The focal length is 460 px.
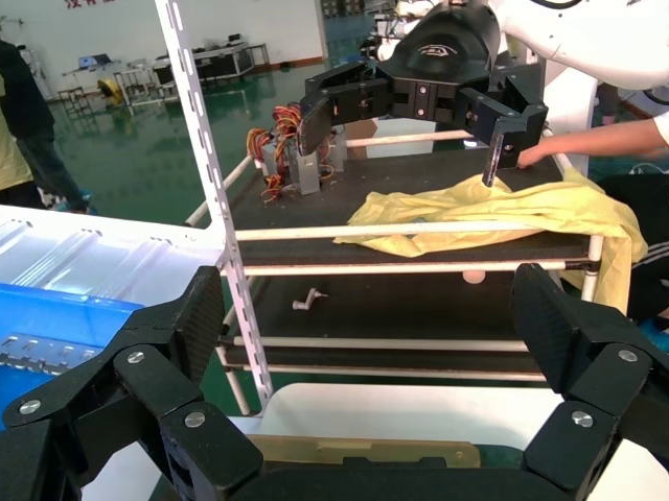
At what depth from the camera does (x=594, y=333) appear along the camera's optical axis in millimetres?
113

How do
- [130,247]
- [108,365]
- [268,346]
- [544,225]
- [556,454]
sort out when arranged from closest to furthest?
[556,454] → [108,365] → [130,247] → [544,225] → [268,346]

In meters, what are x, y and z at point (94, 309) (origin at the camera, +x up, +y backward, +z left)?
(-0.060, -0.462, 0.244)

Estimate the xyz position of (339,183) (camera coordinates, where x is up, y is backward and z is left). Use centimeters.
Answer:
(22.4, -152.1, -1.6)

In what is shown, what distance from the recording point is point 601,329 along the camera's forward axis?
11.5 centimetres

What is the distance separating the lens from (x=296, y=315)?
1544 millimetres

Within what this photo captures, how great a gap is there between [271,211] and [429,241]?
496 mm

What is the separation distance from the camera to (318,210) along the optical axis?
1369mm

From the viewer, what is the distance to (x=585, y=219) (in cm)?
102.6

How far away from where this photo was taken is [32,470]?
77mm

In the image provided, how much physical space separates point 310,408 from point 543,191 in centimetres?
76.8

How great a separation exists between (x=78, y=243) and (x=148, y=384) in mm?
678

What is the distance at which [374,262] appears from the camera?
117.7 centimetres

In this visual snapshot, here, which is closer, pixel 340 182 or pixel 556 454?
pixel 556 454

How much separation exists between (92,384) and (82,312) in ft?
1.387

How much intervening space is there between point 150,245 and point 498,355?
3.565ft

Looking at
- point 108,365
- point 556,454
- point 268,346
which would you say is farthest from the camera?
point 268,346

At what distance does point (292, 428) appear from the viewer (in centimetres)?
74.0

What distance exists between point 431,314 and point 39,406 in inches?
57.97

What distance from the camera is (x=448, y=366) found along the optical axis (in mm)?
1340

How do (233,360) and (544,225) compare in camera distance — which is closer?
(544,225)

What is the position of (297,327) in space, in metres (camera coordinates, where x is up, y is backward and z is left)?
(-0.253, -1.495, 0.122)
